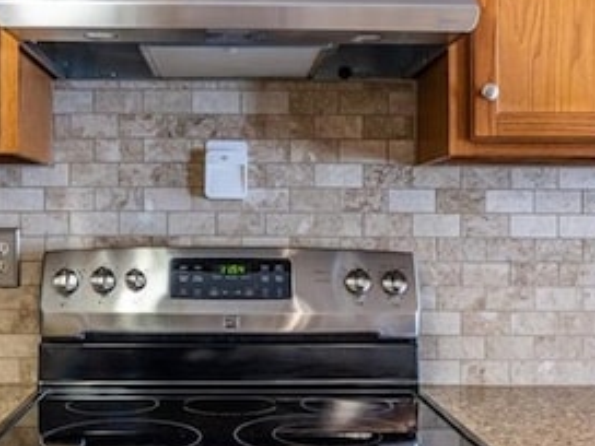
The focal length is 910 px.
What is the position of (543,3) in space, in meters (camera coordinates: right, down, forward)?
(0.42, -0.38, 1.62)

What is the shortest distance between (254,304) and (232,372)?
5.5 inches

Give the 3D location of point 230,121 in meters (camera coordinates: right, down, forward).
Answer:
(-0.14, -0.21, 1.89)

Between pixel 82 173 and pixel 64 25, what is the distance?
49 centimetres

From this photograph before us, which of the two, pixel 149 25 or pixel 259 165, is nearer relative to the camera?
pixel 149 25

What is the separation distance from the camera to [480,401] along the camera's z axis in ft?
5.79

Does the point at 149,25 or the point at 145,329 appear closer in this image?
the point at 149,25

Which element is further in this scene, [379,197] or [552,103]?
[379,197]

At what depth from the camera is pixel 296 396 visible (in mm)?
1761

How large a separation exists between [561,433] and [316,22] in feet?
2.53

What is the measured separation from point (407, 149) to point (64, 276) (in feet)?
2.45

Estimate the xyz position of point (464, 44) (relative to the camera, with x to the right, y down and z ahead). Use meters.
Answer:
(0.29, -0.31, 1.62)

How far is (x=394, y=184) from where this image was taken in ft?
6.26

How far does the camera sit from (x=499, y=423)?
157 cm

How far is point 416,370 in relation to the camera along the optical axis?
1798 millimetres

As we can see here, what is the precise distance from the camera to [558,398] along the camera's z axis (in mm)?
1792

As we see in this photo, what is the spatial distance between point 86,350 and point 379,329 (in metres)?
0.58

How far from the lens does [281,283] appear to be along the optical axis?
1.80m

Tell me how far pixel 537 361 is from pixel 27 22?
3.97 ft

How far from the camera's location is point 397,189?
1908 millimetres

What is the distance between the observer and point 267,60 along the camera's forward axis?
67.6 inches
